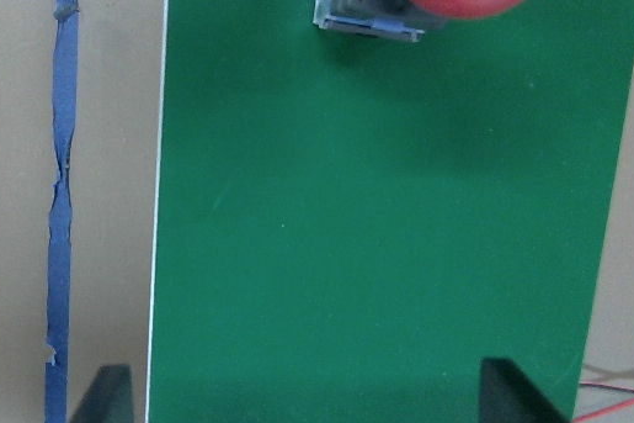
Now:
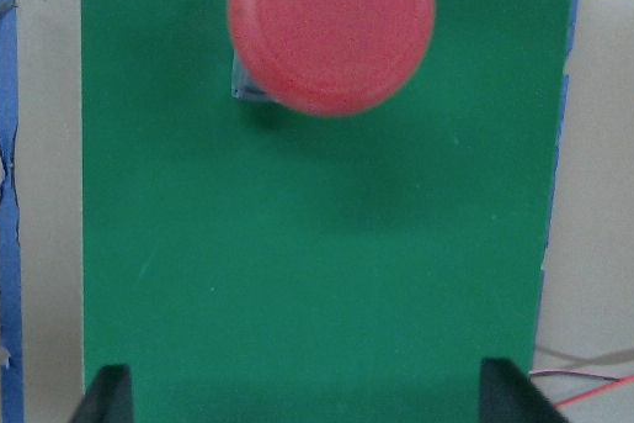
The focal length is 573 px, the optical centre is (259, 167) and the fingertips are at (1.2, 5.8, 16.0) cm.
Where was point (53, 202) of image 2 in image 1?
[105, 204]
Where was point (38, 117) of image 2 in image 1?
[95, 120]
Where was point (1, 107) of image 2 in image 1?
[59, 110]
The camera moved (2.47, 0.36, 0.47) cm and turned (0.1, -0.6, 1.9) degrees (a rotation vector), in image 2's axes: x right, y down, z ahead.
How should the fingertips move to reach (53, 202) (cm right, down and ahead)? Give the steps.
In image 1: (105, 204)
Lens distortion: small
Without the rotation = (105, 204) rotated by (-0.1, 0.6, -1.9) degrees = (113, 210)
Disparity in x = 113 - 53 = 60 px
Pixels from centre = 113 - 259 = -146 px
Depth = (focal length × move right - pixels from centre × move ahead) / disparity = (573 × 2.47 - (-146) × 0.47) / 60 = (1415.31 - (-68.62)) / 60 = 1483.93 / 60 = 24.7 cm
Right of the camera = (x - centre x) × depth / focal length = (53 - 259) × 24.7 / 573 = -8.9 cm
Down from the camera = (y - centre y) × depth / focal length = (202 - 167) × 24.7 / 573 = 1.5 cm
From the fingertips = (right, down, depth) - fingertips = (-8.9, 1.5, 24.7) - (1.2, 5.8, 16.0) = (-10.1, -4.3, 8.7) cm
Between the fingers? no
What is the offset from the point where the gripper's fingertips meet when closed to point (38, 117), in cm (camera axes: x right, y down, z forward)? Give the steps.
In image 1: (95, 120)
Lens distortion: small
Without the rotation = (95, 120) rotated by (-0.1, 0.6, -1.9) degrees = (100, 126)
Disparity in x = 100 - 38 = 62 px
Pixels from centre = 100 - 259 = -159 px
Depth = (focal length × move right - pixels from centre × move ahead) / disparity = (573 × 2.47 - (-159) × 0.47) / 62 = (1415.31 - (-74.73)) / 62 = 1490.04 / 62 = 24.0 cm
Right of the camera = (x - centre x) × depth / focal length = (38 - 259) × 24.0 / 573 = -9.3 cm
Down from the camera = (y - centre y) × depth / focal length = (117 - 167) × 24.0 / 573 = -2.1 cm
From the fingertips = (right, down, depth) - fingertips = (-9.3, -2.1, 24.0) - (1.2, 5.8, 16.0) = (-10.5, -7.9, 8.0) cm
Between the fingers? no
